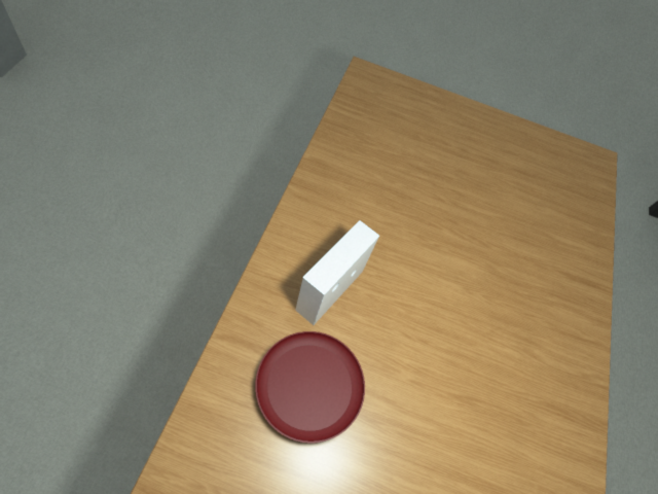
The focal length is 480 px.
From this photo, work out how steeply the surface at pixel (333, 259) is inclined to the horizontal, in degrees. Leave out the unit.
0
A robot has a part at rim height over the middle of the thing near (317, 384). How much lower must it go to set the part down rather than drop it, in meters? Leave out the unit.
0.015
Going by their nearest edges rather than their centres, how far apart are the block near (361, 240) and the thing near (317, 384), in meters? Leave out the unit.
0.019
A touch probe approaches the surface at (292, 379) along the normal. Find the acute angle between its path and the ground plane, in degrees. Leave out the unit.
90
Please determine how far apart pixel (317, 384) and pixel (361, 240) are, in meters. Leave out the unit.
0.260
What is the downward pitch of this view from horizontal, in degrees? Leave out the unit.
59
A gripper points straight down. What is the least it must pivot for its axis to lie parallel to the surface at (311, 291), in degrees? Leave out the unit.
1
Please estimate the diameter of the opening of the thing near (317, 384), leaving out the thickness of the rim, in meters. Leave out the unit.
0.183
